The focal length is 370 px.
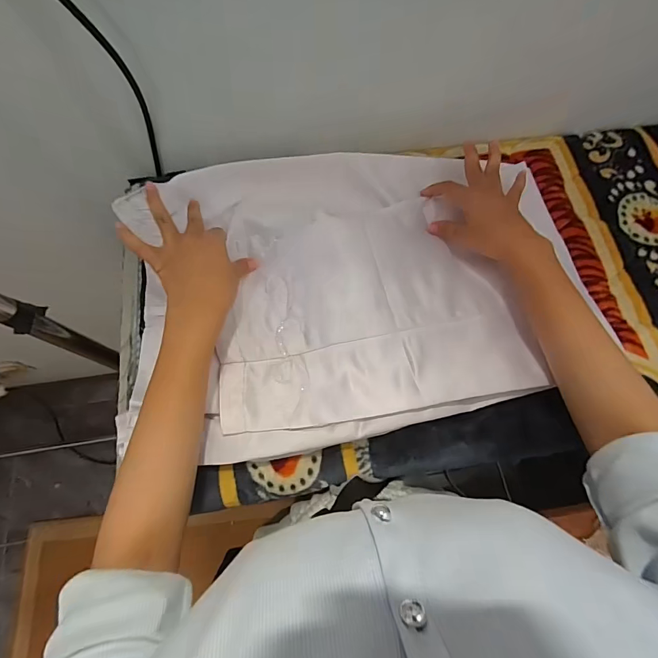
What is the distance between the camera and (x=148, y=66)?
0.391 meters

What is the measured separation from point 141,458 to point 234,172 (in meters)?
0.339

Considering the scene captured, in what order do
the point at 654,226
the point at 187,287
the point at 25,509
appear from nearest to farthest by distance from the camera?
the point at 187,287 → the point at 654,226 → the point at 25,509

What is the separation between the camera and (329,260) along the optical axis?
411 millimetres

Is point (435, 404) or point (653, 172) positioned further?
point (653, 172)

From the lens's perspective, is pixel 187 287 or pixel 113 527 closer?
pixel 113 527

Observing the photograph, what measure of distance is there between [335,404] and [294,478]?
0.273 ft

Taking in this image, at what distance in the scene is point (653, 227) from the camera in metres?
0.455

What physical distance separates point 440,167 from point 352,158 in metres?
0.110

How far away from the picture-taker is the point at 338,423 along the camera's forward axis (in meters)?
0.359

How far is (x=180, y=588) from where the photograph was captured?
0.250 metres

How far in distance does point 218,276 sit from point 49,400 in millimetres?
1128

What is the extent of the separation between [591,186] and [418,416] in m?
0.386

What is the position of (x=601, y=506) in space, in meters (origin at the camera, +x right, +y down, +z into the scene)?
(0.213, 0.139, 0.291)

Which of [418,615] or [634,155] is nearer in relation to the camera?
[418,615]

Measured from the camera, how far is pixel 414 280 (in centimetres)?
41.2

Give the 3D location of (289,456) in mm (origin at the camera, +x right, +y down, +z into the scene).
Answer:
(-40, 127, 370)

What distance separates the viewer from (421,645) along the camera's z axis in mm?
155

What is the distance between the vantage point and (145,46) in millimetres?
380

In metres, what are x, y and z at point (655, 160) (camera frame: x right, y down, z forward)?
(0.436, -0.226, 0.499)

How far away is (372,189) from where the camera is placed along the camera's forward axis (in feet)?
1.514

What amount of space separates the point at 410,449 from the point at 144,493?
24.1cm

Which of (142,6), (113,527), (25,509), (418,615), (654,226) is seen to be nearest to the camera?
(418,615)
